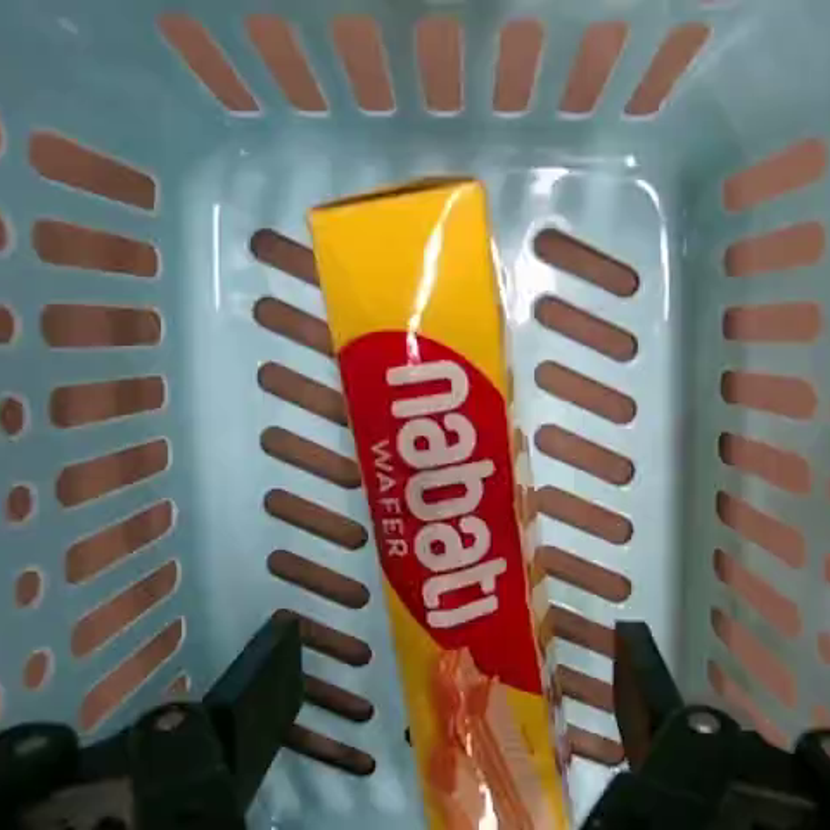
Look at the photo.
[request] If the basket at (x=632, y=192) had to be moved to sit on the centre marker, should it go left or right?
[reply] Left.
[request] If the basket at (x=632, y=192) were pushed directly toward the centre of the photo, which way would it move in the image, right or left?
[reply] Left.
